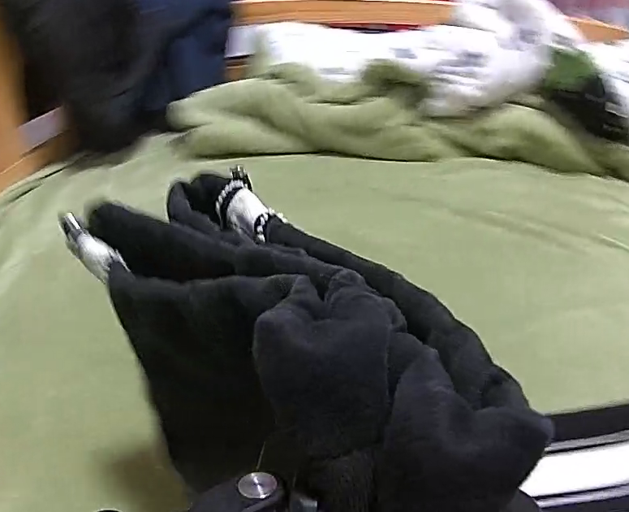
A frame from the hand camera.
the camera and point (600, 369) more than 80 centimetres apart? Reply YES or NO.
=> NO.
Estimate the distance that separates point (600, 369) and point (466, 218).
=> 29 centimetres.
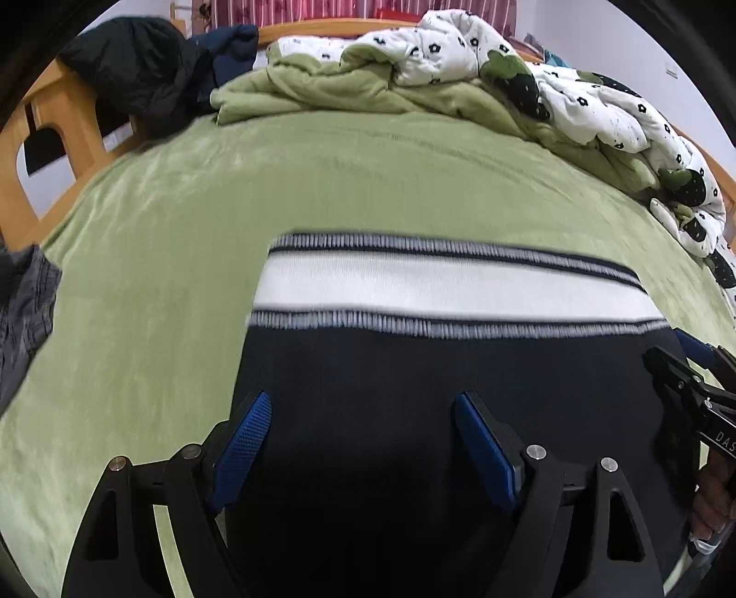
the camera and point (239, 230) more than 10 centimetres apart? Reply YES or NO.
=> YES.
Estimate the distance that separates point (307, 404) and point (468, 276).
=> 9 centimetres.
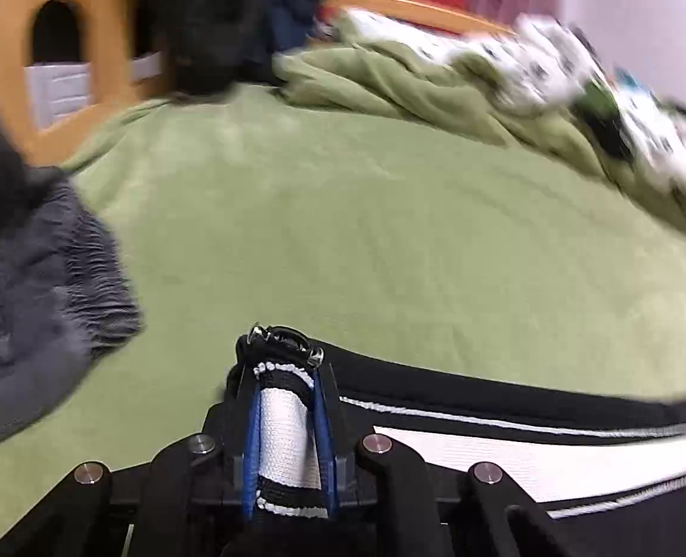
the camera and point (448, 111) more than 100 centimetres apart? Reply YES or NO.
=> NO.
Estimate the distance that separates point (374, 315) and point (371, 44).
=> 61 centimetres.
